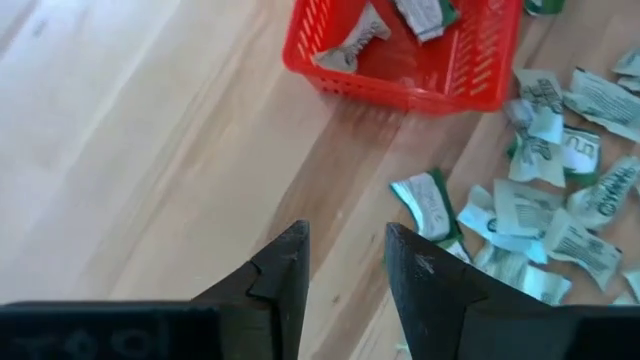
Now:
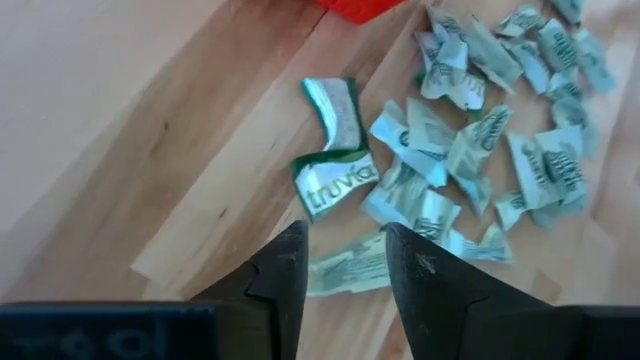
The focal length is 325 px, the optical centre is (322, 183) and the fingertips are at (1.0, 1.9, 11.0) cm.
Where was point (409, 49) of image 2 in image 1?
[497, 123]
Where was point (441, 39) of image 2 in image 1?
[530, 114]
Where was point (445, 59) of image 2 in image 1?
[537, 133]
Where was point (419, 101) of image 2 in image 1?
[508, 182]
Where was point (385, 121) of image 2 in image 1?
[470, 211]
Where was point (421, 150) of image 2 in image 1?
[511, 235]
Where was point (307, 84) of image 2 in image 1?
[394, 187]
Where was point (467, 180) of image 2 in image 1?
[574, 255]
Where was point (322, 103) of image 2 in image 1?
[410, 201]
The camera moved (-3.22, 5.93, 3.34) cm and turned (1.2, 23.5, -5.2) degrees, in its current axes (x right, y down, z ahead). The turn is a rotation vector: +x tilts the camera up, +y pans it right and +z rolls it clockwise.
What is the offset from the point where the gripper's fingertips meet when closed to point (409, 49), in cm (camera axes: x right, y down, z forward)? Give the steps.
In image 1: (497, 123)
Lens distortion: small
With the camera's turn undone = (497, 123) rotated by (-1.2, -23.5, 5.2) degrees = (353, 145)
Disparity in y = 145 − 49 = 96 px
Pixels from centre = 145 − 183 = -38 px
Depth = (focal length × move down − pixels from centre × move ahead) / disparity = (325 × 5.93 − (-38) × 3.34) / 96 = (1927.25 − (-126.92)) / 96 = 2054.17 / 96 = 21.4 cm
Right of the camera = (x − centre x) × depth / focal length = (409 − 322) × 21.4 / 325 = 5.7 cm
Down from the camera = (y − centre y) × depth / focal length = (49 − 183) × 21.4 / 325 = -8.8 cm
From the fingertips = (right, down, depth) − fingertips = (5.7, -8.8, 21.4) − (1.0, 1.9, 11.0) = (4.7, -10.7, 10.4) cm
If I closed now, would that point be between the fingertips? no
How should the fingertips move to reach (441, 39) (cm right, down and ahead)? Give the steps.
In image 1: (530, 114)
Lens distortion: small
With the camera's turn undone = (530, 114) rotated by (-1.2, -23.5, 5.2) degrees = (378, 142)
Disparity in y = 142 − 39 = 103 px
Pixels from centre = 142 − 183 = -41 px
Depth = (focal length × move down − pixels from centre × move ahead) / disparity = (325 × 5.93 − (-41) × 3.34) / 103 = (1927.25 − (-136.94)) / 103 = 2064.19 / 103 = 20.0 cm
Right of the camera = (x − centre x) × depth / focal length = (441 − 322) × 20.0 / 325 = 7.3 cm
Down from the camera = (y − centre y) × depth / focal length = (39 − 183) × 20.0 / 325 = -8.9 cm
From the fingertips = (right, down, depth) − fingertips = (7.3, -8.9, 20.0) − (1.0, 1.9, 11.0) = (6.3, -10.8, 9.0) cm
If I closed now, would that point be between the fingertips? no
